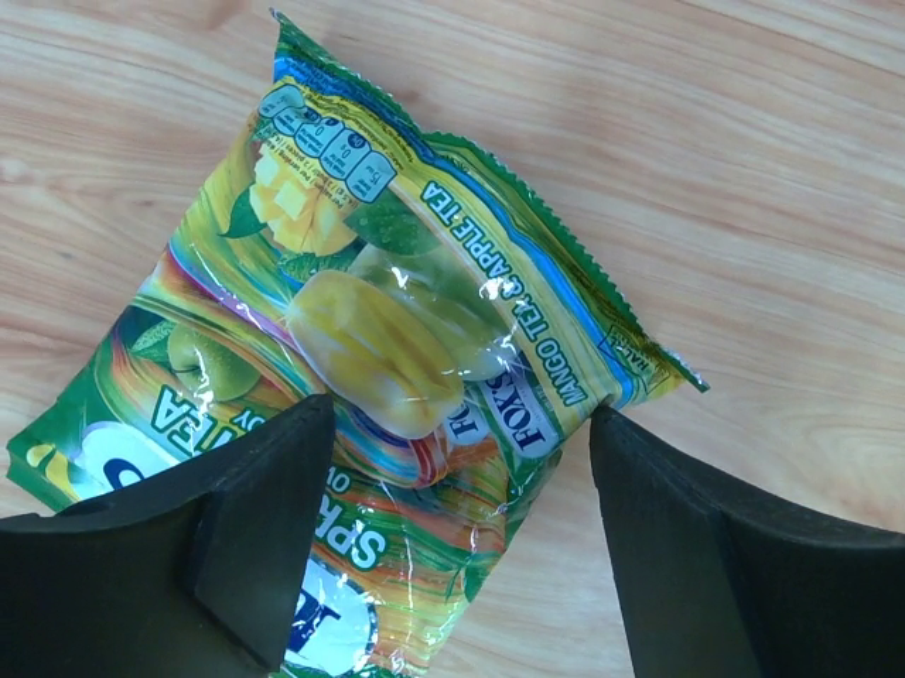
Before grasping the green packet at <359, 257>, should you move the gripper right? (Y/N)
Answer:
N
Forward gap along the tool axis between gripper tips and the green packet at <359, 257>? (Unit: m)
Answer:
0.016 m
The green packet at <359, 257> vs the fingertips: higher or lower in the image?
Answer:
higher
